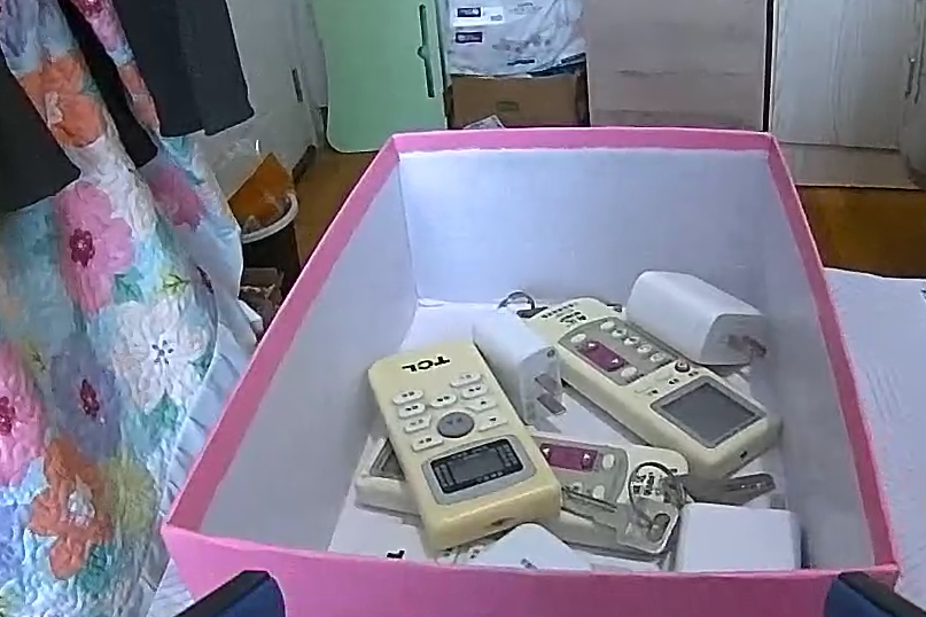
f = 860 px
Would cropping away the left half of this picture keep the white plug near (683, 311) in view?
Yes
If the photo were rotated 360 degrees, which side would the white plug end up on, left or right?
Right
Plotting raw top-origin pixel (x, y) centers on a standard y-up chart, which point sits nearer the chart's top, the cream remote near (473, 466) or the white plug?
The cream remote
